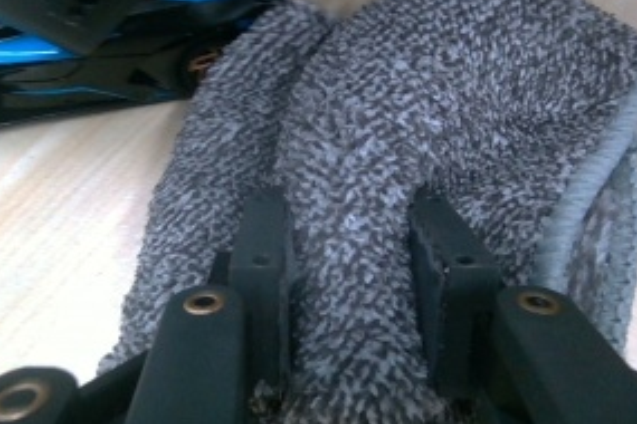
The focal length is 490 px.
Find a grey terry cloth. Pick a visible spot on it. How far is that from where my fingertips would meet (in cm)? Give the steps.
Where the fingertips would meet: pixel (338, 228), depth ~ 11.4 cm
Grey terry cloth: pixel (472, 90), depth ~ 8.8 cm
Ahead = object depth - fingertip depth = 8.8 - 11.4 = -2.6 cm
Right of the fingertips ~ 2.2 cm
Down from the fingertips ~ -2.7 cm
Total distance = sqrt(ahead**2 + right**2 + down**2) = sqrt((-2.6)**2 + 2.2**2 + (-2.7)**2) = 4.3 cm
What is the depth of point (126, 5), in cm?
10.7
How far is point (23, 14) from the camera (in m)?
0.100
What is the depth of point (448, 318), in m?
0.065
